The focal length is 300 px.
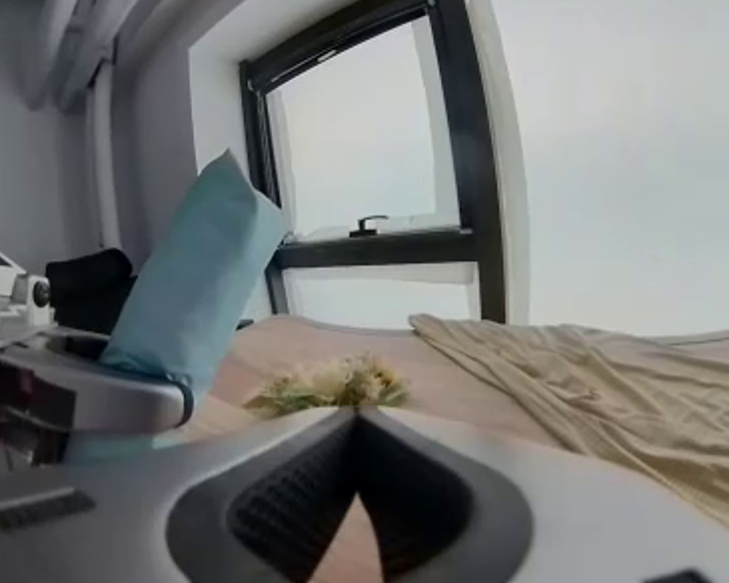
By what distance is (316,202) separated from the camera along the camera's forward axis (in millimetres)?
1194

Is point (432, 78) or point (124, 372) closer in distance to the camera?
point (124, 372)

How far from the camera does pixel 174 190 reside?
1.08 m

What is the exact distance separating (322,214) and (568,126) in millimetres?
922

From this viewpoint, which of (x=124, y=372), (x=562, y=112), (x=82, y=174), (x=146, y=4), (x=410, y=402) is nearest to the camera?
(x=124, y=372)

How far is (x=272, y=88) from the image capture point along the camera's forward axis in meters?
1.06

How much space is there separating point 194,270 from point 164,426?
8.2 cm

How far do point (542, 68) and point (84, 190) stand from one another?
2.23 metres

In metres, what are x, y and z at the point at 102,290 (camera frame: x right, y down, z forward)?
(-1.021, 0.021, 0.956)

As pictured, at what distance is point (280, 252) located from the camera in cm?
127.2

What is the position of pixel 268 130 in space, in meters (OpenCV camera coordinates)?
(-0.419, -0.698, 1.166)

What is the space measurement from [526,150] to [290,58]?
0.95 m

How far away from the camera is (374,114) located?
0.96 meters

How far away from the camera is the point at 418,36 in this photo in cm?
79.1

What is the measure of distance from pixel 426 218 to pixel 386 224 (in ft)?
0.50

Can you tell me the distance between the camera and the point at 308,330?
2.612 feet

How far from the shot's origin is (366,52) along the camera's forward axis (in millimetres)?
895

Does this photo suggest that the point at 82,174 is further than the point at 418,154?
Yes

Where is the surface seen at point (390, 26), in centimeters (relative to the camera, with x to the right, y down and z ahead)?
(9.4, -86.2, 77.2)

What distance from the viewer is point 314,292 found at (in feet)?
4.28

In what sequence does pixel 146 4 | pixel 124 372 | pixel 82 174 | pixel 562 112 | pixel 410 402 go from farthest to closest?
pixel 82 174, pixel 146 4, pixel 562 112, pixel 410 402, pixel 124 372

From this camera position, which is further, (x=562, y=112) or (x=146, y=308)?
(x=562, y=112)

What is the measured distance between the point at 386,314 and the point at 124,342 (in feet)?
3.43
